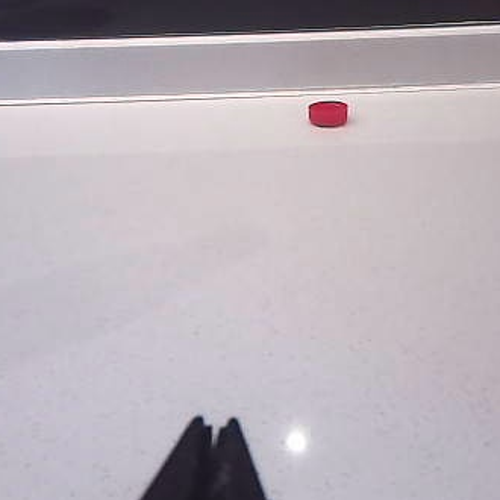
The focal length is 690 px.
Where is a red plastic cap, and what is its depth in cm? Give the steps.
Pixel: (328, 114)
Endpoints: (308, 114), (347, 114)
Span in the image = 347 - 308 = 39 px
Real span ≈ 3.2 cm
Depth = focal length · real span / span in the image = 690 · 3.2 / 39 = 56.6 cm
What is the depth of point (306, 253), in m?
0.38
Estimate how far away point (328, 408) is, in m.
0.27
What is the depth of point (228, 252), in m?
0.38
